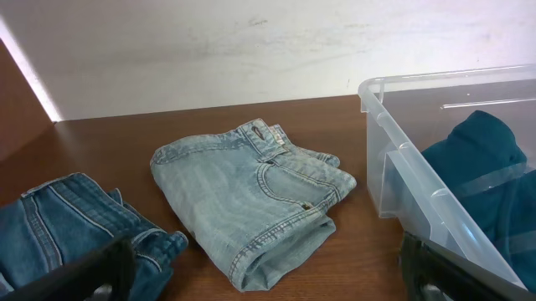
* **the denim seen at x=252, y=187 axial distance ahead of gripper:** 21.0 cm.
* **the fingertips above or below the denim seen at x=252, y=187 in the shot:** Below.
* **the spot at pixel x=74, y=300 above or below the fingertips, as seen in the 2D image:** Below.
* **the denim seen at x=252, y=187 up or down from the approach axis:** Down.
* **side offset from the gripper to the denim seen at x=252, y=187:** Left: 2.0 cm.
